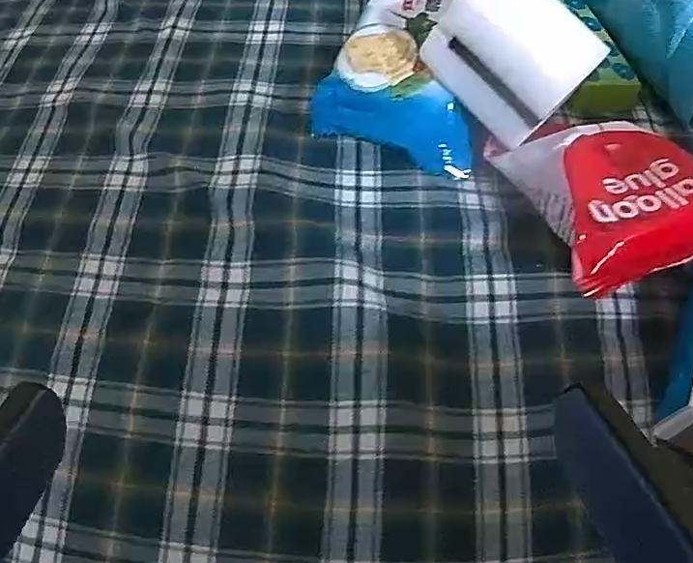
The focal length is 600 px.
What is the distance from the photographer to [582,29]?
0.546ft

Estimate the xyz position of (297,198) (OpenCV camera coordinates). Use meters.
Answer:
(-0.015, -0.025, 0.179)

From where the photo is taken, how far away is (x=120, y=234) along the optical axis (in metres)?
0.170

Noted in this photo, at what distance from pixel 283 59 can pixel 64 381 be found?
0.461ft

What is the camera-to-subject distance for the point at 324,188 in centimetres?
18.2

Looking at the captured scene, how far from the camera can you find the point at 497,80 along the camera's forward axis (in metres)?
0.162

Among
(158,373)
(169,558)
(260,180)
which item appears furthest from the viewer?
(260,180)

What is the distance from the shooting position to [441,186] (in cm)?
18.4

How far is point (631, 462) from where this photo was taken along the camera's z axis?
8.2cm

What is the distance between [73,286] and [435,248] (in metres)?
0.106

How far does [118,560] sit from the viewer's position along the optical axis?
0.125 m

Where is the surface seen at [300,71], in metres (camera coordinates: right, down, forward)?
(-0.017, -0.077, 0.210)

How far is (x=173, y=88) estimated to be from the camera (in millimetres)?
203

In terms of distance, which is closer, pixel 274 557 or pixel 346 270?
pixel 274 557

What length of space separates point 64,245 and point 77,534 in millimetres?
87

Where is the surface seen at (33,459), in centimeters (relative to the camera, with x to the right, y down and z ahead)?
(-5.3, 3.2, 9.0)

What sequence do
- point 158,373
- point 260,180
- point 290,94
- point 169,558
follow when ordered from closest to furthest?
point 169,558 < point 158,373 < point 260,180 < point 290,94

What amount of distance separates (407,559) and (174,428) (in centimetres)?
6.5

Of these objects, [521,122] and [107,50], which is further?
[107,50]

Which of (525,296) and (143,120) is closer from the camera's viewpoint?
(525,296)

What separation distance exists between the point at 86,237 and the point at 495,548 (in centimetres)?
14.4

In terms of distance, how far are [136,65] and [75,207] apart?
70 millimetres

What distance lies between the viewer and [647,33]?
196 millimetres
